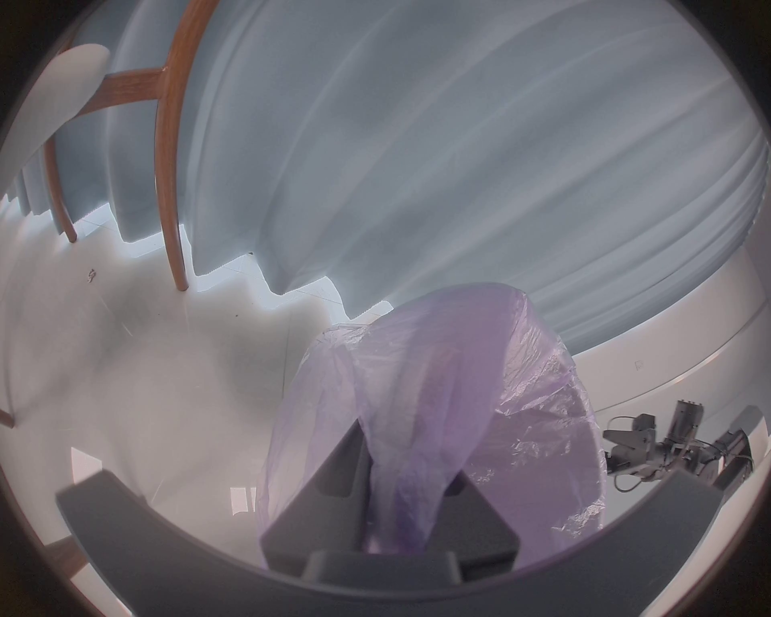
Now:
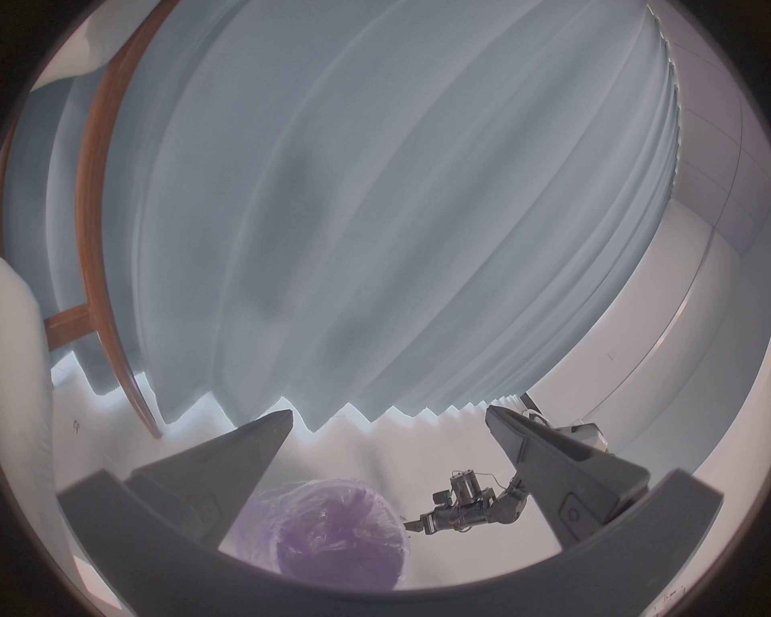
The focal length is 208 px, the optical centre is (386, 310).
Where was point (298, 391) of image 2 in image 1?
[346, 269]
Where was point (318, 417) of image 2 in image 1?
[357, 305]
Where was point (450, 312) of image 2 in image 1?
[526, 228]
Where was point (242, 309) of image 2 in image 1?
[327, 134]
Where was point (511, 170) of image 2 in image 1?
[625, 97]
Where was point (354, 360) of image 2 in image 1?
[420, 242]
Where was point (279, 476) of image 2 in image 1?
[304, 354]
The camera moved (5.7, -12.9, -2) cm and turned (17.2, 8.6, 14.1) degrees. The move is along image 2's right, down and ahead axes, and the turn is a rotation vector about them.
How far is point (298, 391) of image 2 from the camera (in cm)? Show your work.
Same point in image 1: (346, 269)
Lens distortion: too large to triangulate
Depth by eye ≈ 51.7 cm
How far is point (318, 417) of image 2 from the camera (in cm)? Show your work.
Same point in image 1: (357, 305)
Lens distortion: too large to triangulate
Depth by eye ≈ 53.2 cm
